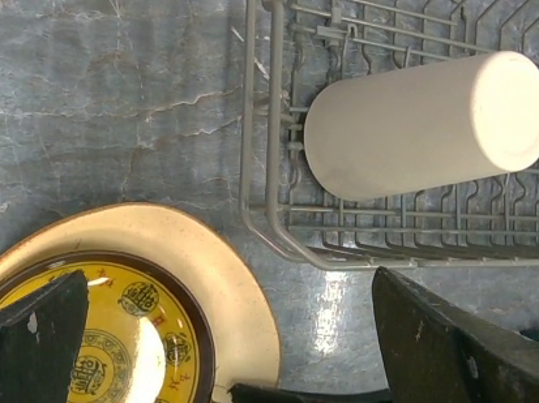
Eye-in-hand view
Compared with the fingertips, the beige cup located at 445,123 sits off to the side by 4.2 in to the right.
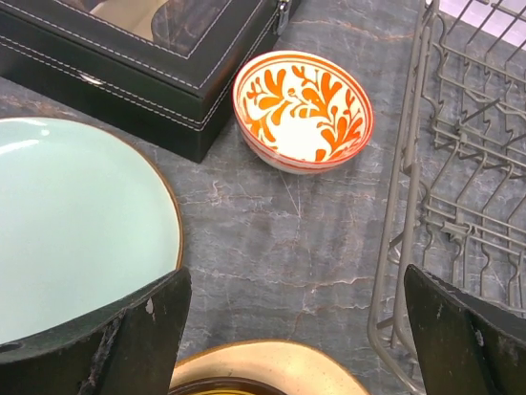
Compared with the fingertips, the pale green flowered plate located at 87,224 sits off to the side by 5.9 in to the left.
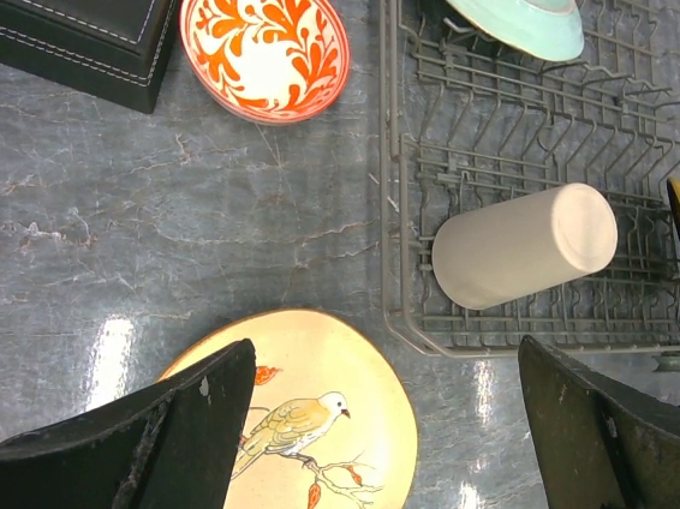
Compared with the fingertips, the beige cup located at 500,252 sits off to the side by 3.1 in to the right.
